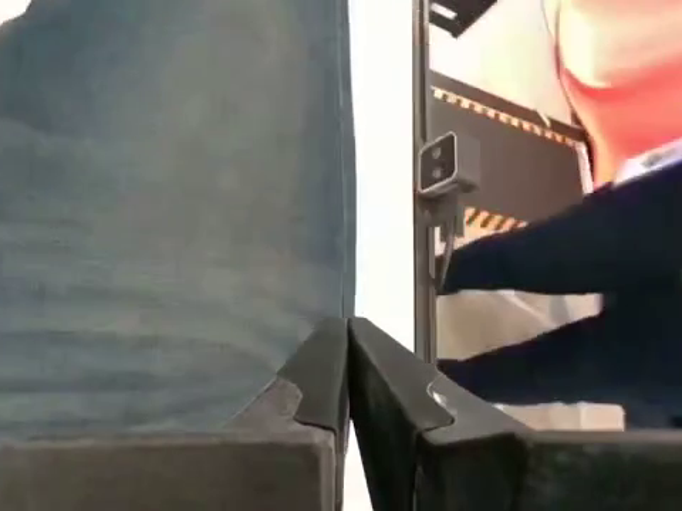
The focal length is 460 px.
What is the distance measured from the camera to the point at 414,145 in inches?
16.71

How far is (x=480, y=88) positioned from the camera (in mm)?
1823

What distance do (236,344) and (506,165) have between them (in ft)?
5.46

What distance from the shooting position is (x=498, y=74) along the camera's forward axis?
191.2cm

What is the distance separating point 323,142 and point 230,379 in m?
0.20

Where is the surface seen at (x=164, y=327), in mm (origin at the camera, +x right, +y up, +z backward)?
(-108, -44, -272)

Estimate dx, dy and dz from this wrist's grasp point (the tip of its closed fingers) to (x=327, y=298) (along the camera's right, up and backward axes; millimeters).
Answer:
(-11, -12, -229)

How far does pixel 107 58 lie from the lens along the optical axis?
0.29 m

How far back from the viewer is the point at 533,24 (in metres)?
2.15

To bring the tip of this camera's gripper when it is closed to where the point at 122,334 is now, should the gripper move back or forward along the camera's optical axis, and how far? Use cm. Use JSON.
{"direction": "forward", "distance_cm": 14.9}

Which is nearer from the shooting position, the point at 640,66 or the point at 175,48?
the point at 175,48

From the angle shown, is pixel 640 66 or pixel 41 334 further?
pixel 640 66

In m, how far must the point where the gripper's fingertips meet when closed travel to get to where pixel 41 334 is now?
0.21

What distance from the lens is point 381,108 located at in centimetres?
41.7

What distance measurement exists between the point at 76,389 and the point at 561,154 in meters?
2.07

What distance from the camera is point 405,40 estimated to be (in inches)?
18.21

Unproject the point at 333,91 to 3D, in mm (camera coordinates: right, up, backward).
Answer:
(-7, 138, -389)

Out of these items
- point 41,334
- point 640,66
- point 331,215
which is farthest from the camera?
point 640,66

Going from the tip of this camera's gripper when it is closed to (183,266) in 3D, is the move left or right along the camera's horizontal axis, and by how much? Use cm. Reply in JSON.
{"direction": "left", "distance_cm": 10.2}

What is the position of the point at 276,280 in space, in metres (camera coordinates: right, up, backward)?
(-0.046, -0.018, -0.323)

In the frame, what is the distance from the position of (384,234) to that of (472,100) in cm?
156.8

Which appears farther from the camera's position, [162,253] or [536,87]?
[536,87]

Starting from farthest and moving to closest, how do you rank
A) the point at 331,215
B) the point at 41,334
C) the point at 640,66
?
the point at 640,66
the point at 331,215
the point at 41,334

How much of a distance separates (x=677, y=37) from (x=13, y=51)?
7.132 ft

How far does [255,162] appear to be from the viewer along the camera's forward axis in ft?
1.10

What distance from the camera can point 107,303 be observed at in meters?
0.26
